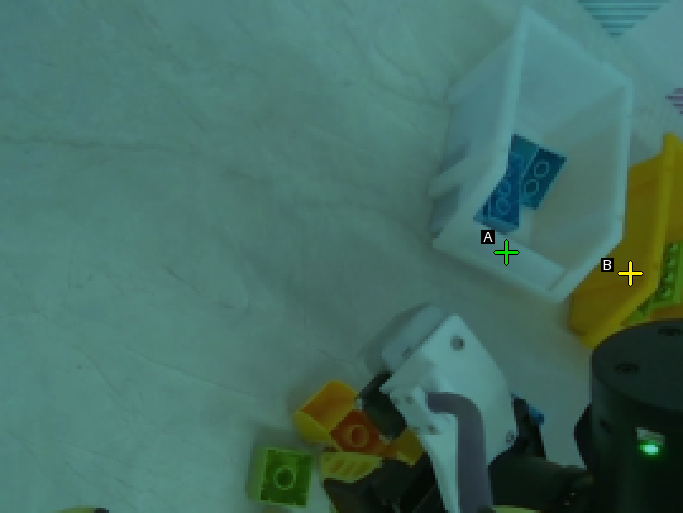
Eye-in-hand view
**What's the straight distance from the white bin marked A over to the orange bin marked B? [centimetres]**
10.4

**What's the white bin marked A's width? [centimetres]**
14.3

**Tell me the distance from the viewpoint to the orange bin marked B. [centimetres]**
40.8

